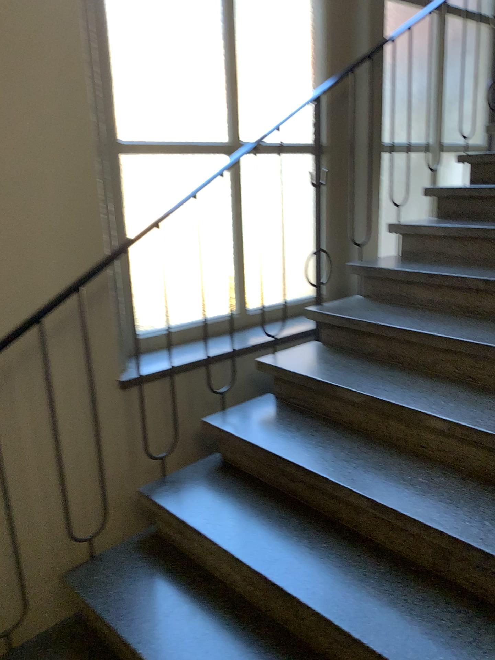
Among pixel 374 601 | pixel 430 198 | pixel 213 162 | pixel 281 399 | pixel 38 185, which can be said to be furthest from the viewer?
pixel 430 198

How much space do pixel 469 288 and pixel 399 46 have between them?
1449 mm

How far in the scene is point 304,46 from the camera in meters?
2.85

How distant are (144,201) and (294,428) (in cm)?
116

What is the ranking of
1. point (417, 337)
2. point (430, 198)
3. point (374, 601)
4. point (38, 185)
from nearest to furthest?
point (374, 601), point (38, 185), point (417, 337), point (430, 198)

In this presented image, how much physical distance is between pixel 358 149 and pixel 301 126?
1.12 feet

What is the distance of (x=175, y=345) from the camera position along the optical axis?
2559mm

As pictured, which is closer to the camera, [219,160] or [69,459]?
[69,459]

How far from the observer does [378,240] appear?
2838mm

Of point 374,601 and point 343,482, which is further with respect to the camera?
point 343,482

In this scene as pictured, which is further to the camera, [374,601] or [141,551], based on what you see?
[141,551]

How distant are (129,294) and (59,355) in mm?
368

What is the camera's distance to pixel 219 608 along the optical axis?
1.62 meters

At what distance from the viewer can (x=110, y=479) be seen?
7.38 feet

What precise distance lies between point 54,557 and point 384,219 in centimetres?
221

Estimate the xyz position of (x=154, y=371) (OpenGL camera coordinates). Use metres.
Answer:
(-0.36, -0.19, -2.16)

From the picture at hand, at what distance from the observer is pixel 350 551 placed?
159cm

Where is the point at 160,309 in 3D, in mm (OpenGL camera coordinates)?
(-403, 62, -2561)

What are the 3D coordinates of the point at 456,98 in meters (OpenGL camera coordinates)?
(1.17, 1.25, -3.06)

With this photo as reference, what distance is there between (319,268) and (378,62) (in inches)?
43.7

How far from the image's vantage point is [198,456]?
8.23 feet

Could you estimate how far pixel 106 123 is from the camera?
1988 millimetres

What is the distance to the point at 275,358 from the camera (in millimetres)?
2271
